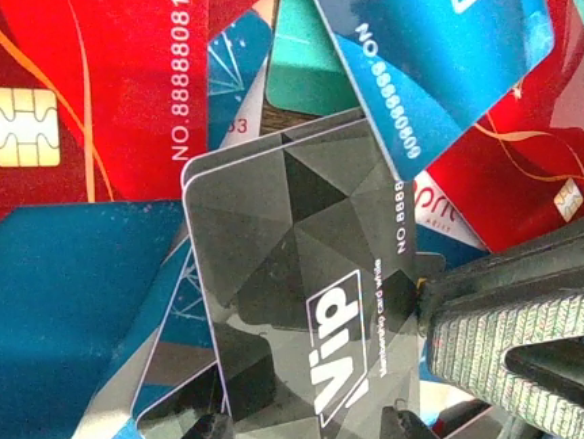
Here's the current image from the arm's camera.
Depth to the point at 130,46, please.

approx. 3.2 in

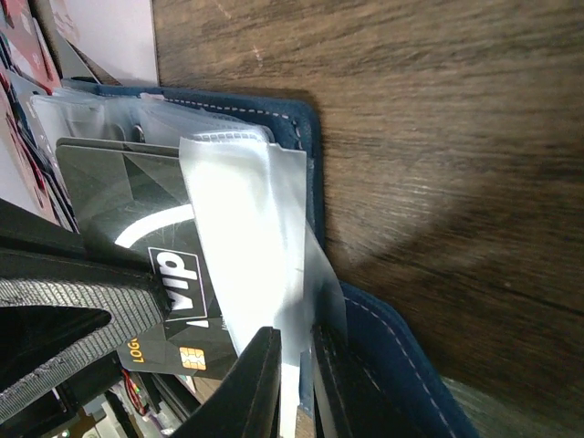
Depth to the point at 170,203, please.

approx. 3.6 in

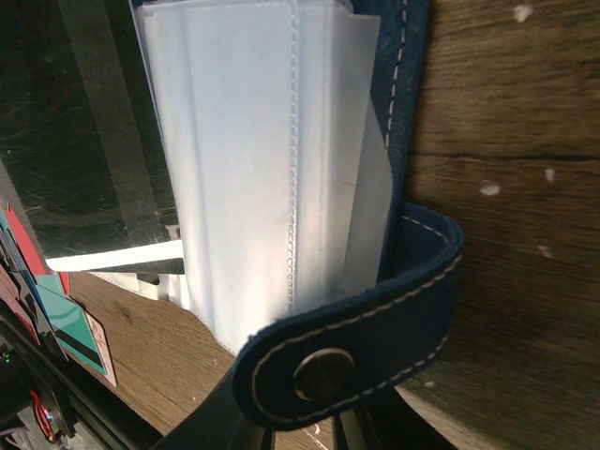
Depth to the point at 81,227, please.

approx. 4.6 in

